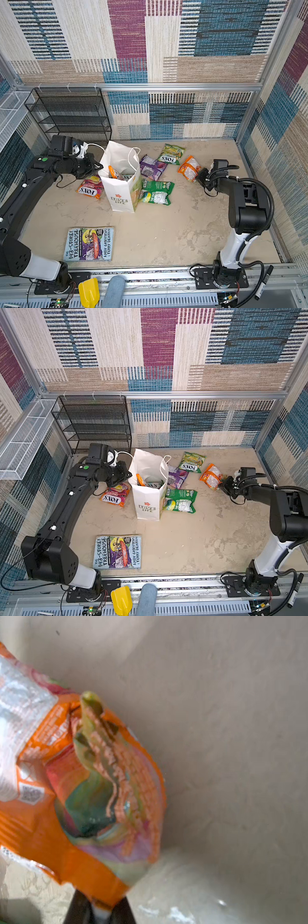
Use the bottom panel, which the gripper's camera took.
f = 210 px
Pixel (50, 627) has a depth from the camera of 132 millimetres.
Relative to the camera, pixel (116, 912) sits at a depth of 71 millimetres.
As the crow flies, pixel (50, 627) to pixel (239, 765) is 139 millimetres.
From the viewpoint of this photo, pixel (255, 722) is 88 millimetres away.
Measured from the camera, pixel (239, 765) is 92 millimetres away.
Between pixel (28, 897) and pixel (29, 848), the lens is nearest to pixel (29, 848).
The vector from pixel (28, 897) to pixel (116, 912) has a length of 158 millimetres.
From the lens, pixel (208, 685) is about 94 millimetres away.
